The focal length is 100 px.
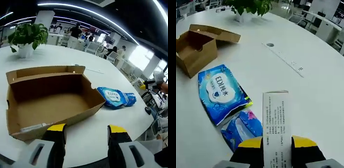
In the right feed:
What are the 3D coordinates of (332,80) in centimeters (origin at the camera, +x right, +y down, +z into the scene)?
(35.0, -2.3, 41.0)

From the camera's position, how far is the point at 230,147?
0.697ft

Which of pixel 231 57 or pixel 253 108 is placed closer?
pixel 253 108

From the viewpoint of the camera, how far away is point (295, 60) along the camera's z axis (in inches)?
18.15

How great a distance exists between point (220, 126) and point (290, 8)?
5.713 m

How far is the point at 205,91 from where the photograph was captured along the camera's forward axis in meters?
0.274

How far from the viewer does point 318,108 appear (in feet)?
1.006

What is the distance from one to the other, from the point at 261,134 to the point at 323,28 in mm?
3210

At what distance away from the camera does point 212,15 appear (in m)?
0.928

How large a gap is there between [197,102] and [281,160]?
30.2cm

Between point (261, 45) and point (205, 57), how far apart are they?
0.926ft

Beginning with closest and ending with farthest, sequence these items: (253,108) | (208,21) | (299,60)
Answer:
(253,108), (299,60), (208,21)

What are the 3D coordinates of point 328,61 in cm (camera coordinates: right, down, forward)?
(41.7, -15.3, 52.2)

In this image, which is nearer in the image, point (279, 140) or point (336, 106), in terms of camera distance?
point (279, 140)

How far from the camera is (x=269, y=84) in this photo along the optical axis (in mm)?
350

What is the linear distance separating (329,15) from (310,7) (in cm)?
110.8

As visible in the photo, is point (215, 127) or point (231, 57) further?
point (231, 57)

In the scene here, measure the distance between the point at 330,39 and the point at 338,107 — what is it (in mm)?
3030

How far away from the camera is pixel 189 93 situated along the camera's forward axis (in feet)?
0.970

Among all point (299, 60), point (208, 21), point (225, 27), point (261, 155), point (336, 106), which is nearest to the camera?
point (261, 155)

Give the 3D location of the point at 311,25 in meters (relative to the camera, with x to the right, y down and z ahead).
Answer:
(2.016, -2.521, 3.439)

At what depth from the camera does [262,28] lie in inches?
26.49

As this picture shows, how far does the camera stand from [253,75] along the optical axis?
37.0cm
